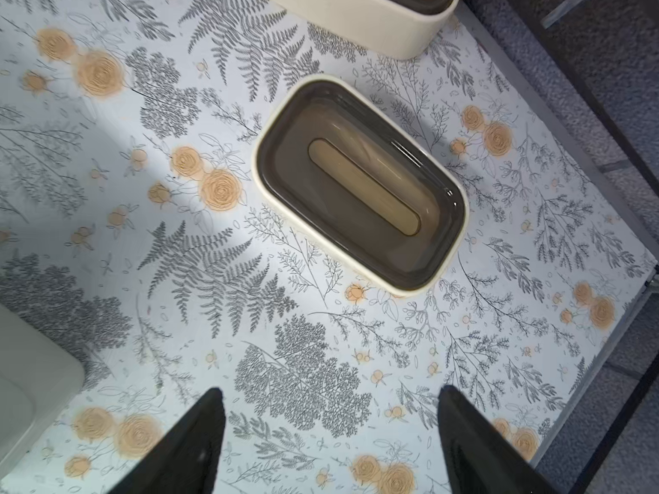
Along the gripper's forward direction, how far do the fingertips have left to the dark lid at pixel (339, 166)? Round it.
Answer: Approximately 19 cm
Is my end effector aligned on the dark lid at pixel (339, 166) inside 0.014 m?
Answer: No
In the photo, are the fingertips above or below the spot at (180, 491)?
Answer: Above
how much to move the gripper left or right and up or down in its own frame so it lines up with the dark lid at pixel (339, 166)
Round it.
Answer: Right: 1 cm and up: 3 cm
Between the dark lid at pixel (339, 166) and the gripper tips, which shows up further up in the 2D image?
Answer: The dark lid at pixel (339, 166)
